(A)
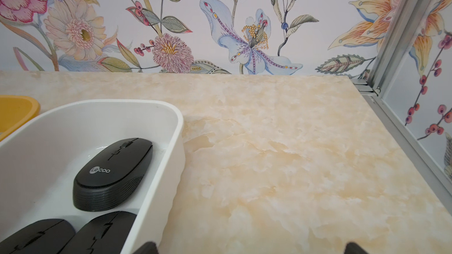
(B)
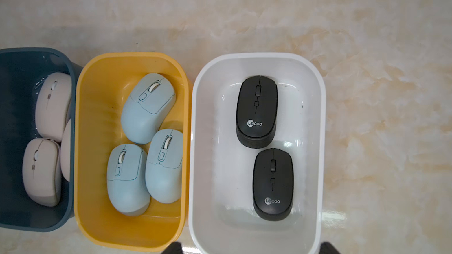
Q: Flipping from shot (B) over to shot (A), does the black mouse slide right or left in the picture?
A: Left
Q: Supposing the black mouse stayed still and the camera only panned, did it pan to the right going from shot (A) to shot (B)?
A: No
